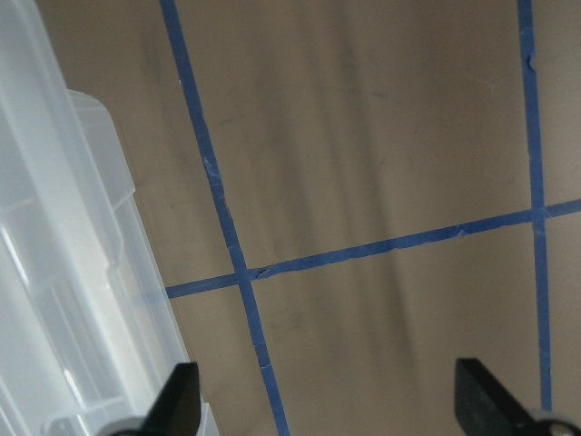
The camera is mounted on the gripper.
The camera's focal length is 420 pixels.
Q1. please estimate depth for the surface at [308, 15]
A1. About 11.2 in from the camera.

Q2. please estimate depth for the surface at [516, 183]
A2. About 12.7 in from the camera.

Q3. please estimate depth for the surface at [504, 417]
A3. About 4.3 in from the camera.

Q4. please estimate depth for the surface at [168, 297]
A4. About 13.3 in from the camera.

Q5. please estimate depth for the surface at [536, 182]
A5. About 12.7 in from the camera.

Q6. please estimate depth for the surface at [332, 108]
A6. About 11.9 in from the camera.

